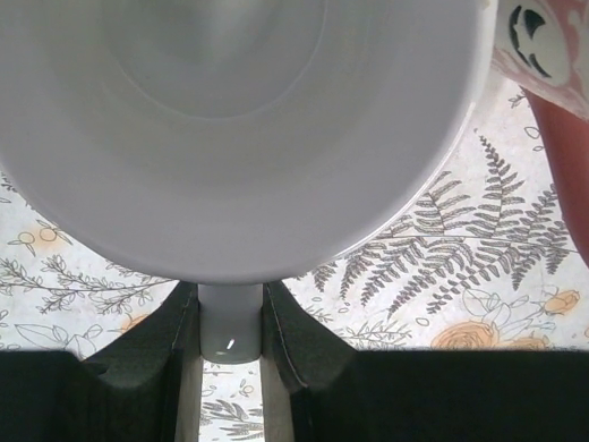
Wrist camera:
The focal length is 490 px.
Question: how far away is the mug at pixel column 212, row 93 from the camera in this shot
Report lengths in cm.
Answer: Estimated at 12.0 cm.

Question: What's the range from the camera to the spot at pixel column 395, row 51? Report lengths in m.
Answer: About 0.096 m from the camera.

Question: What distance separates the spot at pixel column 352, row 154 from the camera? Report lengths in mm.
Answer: Somewhere near 102 mm.

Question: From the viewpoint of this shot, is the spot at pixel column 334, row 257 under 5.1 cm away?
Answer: no

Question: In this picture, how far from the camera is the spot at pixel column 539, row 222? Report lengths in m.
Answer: 0.241 m from the camera.

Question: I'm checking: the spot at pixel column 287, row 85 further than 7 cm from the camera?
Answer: yes

